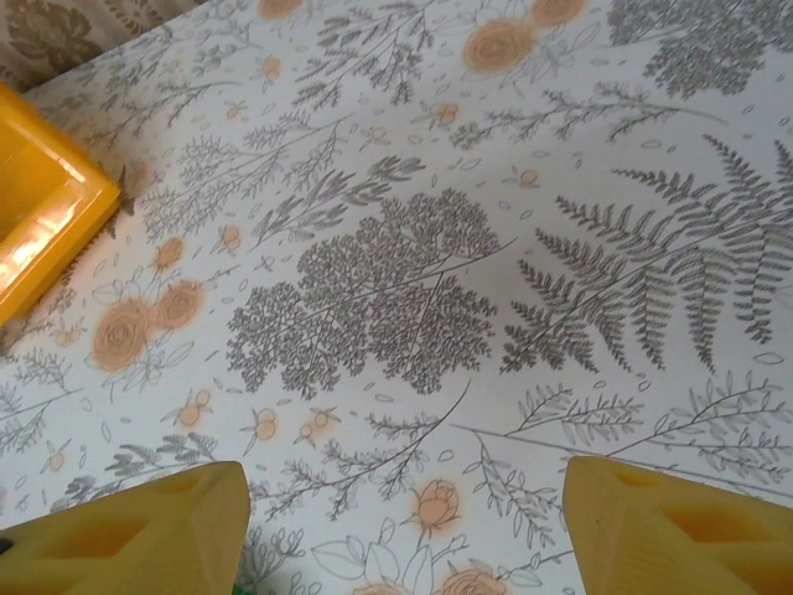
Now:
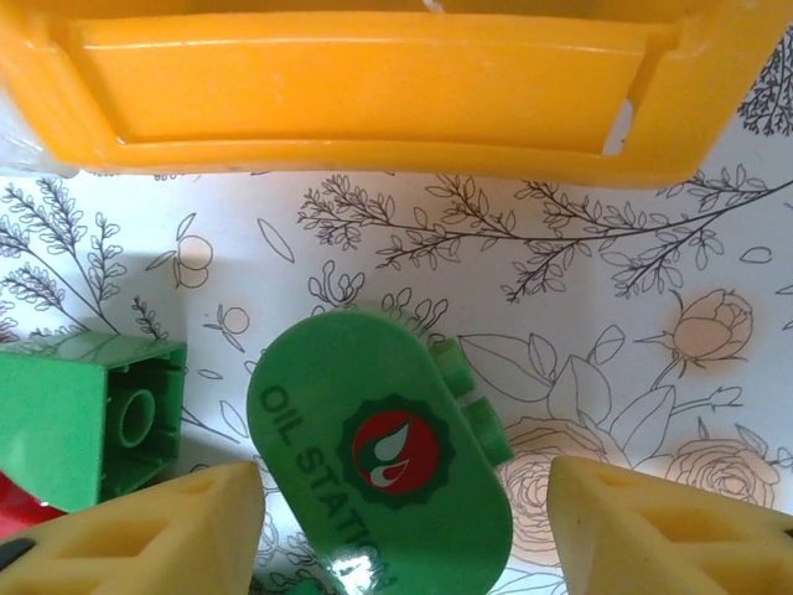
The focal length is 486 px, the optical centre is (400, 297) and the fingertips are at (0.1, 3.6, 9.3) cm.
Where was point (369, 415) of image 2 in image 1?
out of view
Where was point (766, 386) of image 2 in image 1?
[477, 529]
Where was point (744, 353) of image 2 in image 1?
[458, 513]
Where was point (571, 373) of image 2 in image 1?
[373, 554]
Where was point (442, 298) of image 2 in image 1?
[299, 529]
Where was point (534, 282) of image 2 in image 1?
[341, 505]
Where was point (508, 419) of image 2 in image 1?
[347, 593]
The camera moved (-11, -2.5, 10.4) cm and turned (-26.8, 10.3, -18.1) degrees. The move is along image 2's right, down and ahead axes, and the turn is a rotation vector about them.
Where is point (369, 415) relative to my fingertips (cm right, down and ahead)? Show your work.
Same point in image 1: out of view, so can't triangulate
Estimated depth ≈ 8.9 cm
Right of the camera = (x - centre x) × depth / focal length = (369 - 400) × 8.9 / 486 = -0.6 cm
Down from the camera = (y - centre y) × depth / focal length = (415 - 297) × 8.9 / 486 = 2.2 cm
Offset = (right, down, depth) - fingertips = (-0.6, 2.2, 8.9) - (0.1, 3.6, 9.3) = (-0.7, -1.4, -0.4) cm
Is that point where the fingertips would close? maybe
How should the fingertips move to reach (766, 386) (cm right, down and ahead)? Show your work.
Same point in image 1: (477, 529)
Lens distortion: small
With the camera's turn undone = (477, 529) rotated by (26.8, -10.3, 18.1) degrees = (352, 286)
Shift in x = 352 - 766 = -414 px
Pixels from centre = 352 - 400 = -48 px
Depth = (focal length × move right - pixels from centre × move ahead) / shift = (486 × (-11) - (-48) × 10.4) / (-414) = (-5346 - (-499.2)) / (-414) = -4846.8 / (-414) = 11.7 cm
Right of the camera ≈ 9.0 cm
Down from the camera ≈ 2.2 cm
Offset = (right, down, depth) - fingertips = (9.0, 2.2, 11.7) - (0.1, 3.6, 9.3) = (8.9, -1.4, 2.4) cm
Is that point where the fingertips would close? no
